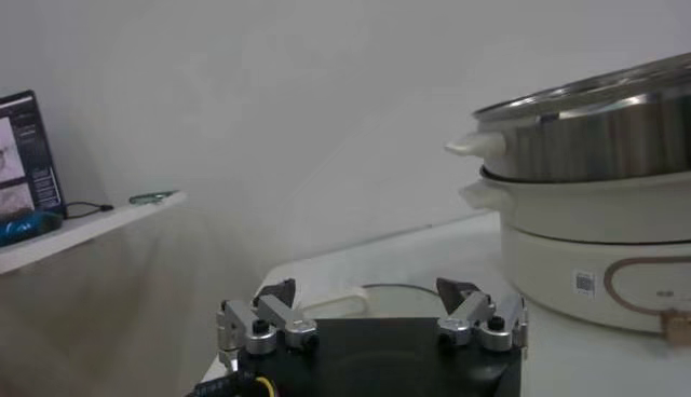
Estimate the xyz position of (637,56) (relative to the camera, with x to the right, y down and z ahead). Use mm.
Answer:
(539, -271, 655)

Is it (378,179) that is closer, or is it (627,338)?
(627,338)

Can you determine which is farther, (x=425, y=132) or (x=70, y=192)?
(x=70, y=192)

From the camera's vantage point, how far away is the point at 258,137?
73.3 centimetres

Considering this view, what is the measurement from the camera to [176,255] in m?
0.800

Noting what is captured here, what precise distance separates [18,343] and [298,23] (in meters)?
1.027

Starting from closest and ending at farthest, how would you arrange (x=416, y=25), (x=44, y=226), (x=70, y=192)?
(x=44, y=226)
(x=416, y=25)
(x=70, y=192)

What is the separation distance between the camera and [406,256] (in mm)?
628

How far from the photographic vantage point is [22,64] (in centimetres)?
73.4

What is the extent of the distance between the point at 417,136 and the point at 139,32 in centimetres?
59.4

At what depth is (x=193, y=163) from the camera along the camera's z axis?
753 mm

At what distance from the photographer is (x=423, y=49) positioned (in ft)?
2.214

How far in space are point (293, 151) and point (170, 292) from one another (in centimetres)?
44.5

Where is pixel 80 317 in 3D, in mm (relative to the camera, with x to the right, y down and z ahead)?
(-653, 281, 853)

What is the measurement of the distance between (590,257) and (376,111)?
1.584 ft

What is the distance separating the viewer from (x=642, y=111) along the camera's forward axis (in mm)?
257

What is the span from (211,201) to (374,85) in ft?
1.384

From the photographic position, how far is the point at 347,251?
0.729 meters

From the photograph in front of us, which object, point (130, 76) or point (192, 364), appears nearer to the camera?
point (130, 76)

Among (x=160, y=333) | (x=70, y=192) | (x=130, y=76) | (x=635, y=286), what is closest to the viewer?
(x=635, y=286)

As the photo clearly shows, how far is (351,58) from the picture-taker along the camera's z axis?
2.256ft

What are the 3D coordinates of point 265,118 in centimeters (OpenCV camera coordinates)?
(-17.1, -17.1, 72.4)

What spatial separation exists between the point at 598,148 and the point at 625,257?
0.312 ft
